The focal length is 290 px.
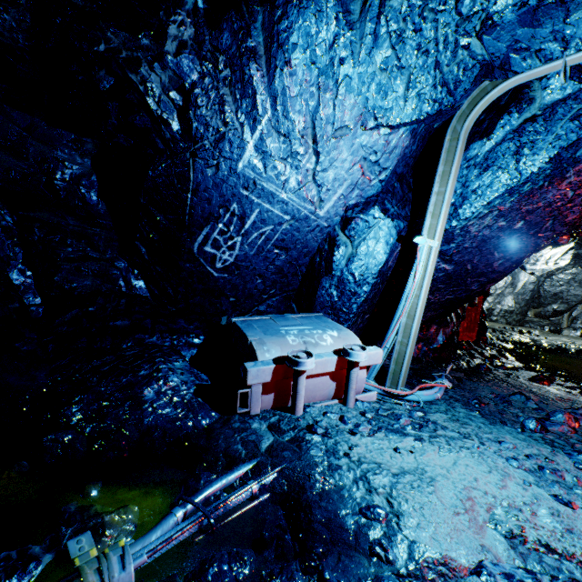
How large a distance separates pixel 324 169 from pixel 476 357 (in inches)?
220

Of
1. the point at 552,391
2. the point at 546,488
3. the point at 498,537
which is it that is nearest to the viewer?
the point at 498,537

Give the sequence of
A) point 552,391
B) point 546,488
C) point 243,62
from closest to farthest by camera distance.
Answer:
point 546,488 < point 243,62 < point 552,391

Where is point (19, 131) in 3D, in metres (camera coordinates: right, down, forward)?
(-2.88, -1.69, 3.09)

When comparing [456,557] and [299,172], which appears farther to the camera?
[299,172]

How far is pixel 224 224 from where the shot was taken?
11.5 ft

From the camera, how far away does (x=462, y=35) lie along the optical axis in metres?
2.73

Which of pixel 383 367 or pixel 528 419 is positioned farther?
pixel 383 367

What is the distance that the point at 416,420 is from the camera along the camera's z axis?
3059mm

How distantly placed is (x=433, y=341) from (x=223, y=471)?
4.73 metres

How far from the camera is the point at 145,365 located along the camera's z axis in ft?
9.35

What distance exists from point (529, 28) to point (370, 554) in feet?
13.7

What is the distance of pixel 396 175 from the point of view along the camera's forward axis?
150 inches

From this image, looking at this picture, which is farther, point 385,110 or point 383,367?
point 383,367

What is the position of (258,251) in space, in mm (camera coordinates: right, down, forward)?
(-432, -530, 3896)

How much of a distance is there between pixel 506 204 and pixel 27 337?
5.34 meters

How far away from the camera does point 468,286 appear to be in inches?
183

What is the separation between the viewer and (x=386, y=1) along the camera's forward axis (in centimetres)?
249

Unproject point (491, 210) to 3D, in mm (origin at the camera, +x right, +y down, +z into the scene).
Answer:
(2400, -963, 3482)

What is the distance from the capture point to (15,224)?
3371 mm

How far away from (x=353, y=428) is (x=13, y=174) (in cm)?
444

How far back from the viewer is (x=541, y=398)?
4410 millimetres

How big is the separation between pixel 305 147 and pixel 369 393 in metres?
2.89
